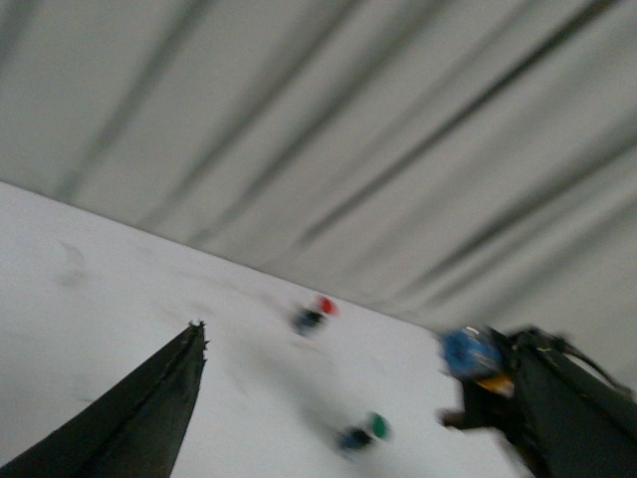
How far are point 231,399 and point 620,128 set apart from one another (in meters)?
0.79

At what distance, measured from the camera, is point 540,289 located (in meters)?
1.02

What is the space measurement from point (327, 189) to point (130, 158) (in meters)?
0.28

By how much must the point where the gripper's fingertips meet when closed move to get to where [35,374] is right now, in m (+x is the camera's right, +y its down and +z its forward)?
(-0.276, 0.101, 0.268)

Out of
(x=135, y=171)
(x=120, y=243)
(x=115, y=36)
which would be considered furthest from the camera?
(x=120, y=243)

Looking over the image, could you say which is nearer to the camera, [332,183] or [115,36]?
[115,36]

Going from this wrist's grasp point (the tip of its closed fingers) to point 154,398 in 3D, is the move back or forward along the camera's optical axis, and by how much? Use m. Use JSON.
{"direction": "back", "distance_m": 0.027}

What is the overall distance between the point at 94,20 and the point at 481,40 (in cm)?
44.6

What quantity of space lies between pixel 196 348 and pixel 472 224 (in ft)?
2.58

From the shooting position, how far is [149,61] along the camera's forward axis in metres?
0.41

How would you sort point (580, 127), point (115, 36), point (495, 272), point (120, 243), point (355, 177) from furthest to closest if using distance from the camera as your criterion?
point (495, 272), point (580, 127), point (355, 177), point (120, 243), point (115, 36)

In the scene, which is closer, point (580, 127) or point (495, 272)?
point (580, 127)

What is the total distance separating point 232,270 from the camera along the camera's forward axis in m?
0.70

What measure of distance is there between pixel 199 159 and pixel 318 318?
1.080ft

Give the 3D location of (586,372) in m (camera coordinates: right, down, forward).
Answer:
(0.057, 0.027, 0.084)

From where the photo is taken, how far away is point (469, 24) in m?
0.49

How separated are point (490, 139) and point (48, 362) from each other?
2.190ft

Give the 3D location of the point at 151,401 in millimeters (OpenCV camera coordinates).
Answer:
(-31, 29, 73)

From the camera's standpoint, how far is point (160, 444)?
79mm

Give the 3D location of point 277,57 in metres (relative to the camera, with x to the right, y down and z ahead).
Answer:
(-0.048, -0.215, 0.453)

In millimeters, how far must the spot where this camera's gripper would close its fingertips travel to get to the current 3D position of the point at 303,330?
611

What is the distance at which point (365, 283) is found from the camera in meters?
0.87

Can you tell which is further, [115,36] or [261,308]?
[261,308]

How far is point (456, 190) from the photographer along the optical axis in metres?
0.71

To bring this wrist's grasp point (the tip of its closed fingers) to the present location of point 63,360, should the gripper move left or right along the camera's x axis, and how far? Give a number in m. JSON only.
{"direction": "left", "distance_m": 0.266}

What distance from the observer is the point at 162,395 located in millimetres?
78

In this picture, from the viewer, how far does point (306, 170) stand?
0.58m
